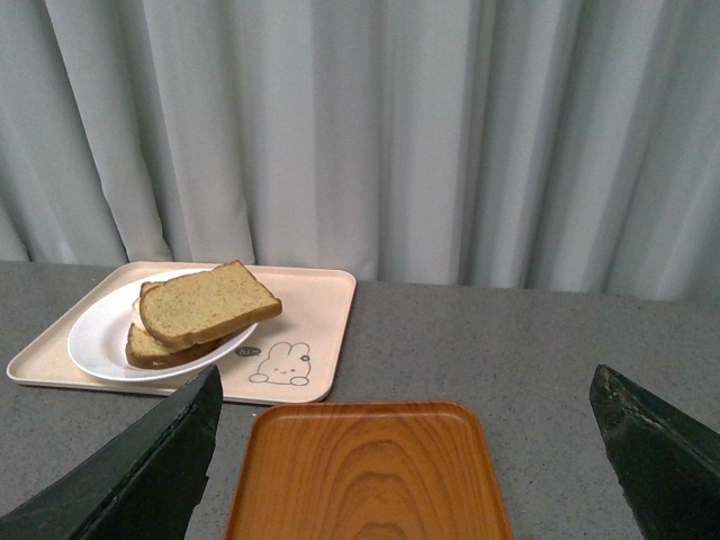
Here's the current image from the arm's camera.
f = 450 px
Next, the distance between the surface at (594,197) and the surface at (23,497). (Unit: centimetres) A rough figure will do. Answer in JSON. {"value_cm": 72}
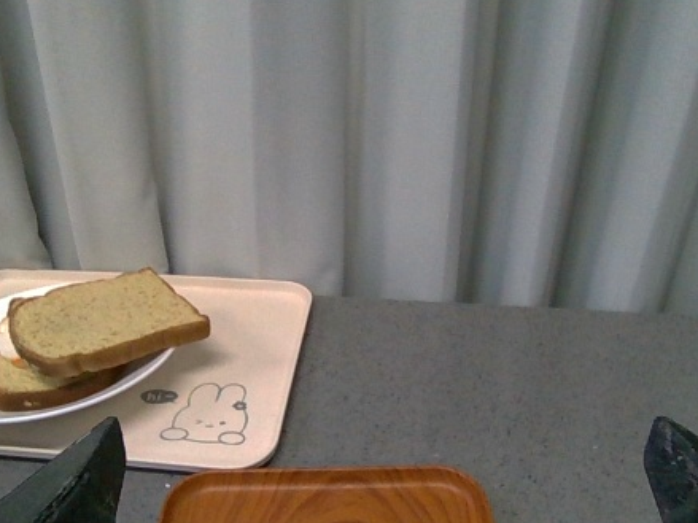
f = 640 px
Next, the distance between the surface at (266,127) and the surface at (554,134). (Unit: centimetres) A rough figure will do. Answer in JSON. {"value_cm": 27}
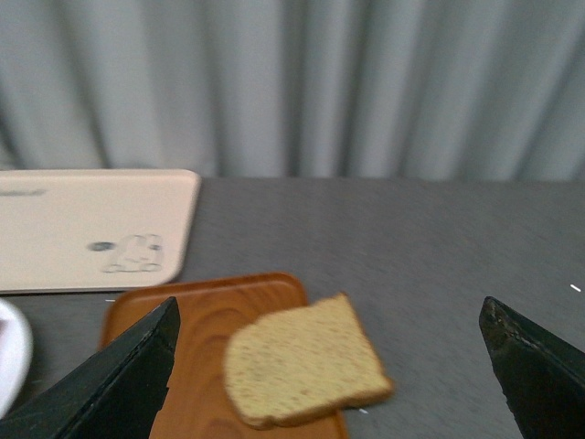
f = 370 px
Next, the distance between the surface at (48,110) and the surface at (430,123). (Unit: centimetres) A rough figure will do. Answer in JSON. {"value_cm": 63}
